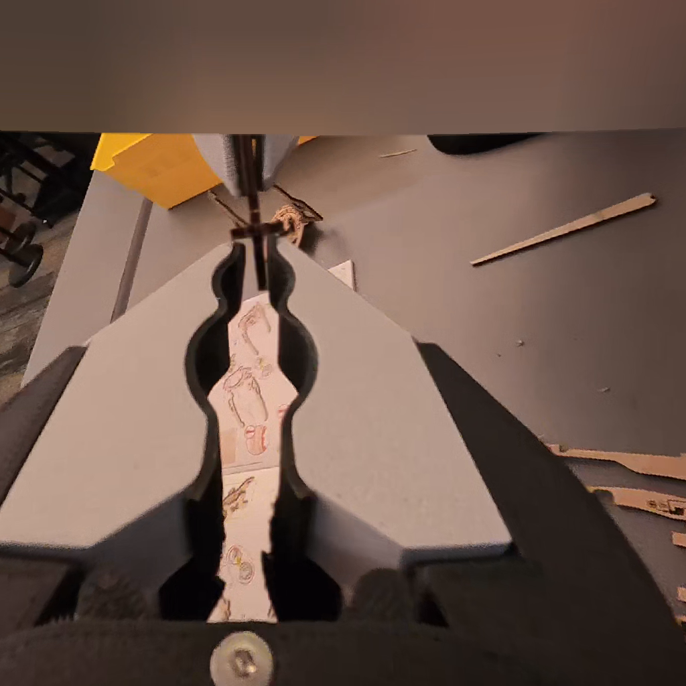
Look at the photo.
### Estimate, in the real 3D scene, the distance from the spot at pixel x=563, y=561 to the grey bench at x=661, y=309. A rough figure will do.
The Euclidean distance from the spot at pixel x=563, y=561 to the grey bench at x=661, y=309 measures 0.28 m.

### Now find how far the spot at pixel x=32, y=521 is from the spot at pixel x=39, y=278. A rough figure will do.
The straight-line distance between the spot at pixel x=39, y=278 and the spot at pixel x=32, y=521 is 2.72 m.

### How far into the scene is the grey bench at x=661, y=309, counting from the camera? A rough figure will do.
The camera depth at the grey bench at x=661, y=309 is 0.31 m.

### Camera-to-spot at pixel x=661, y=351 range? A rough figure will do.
The spot at pixel x=661, y=351 lies at roughly 0.30 m from the camera.

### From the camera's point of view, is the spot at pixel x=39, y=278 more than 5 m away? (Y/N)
N

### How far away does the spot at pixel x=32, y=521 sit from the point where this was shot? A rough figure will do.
From the viewpoint of this photo, the spot at pixel x=32, y=521 is 0.06 m away.

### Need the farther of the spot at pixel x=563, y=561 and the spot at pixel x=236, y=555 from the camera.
Of the pair the spot at pixel x=563, y=561 and the spot at pixel x=236, y=555, the one farther out is the spot at pixel x=236, y=555.

